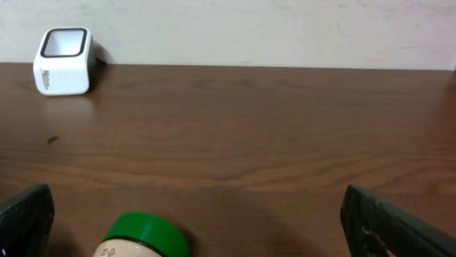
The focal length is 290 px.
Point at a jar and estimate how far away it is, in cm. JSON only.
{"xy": [145, 242], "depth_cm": 19.5}
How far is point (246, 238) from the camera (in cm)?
26.9
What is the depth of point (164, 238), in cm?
20.5
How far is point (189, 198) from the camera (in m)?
0.31
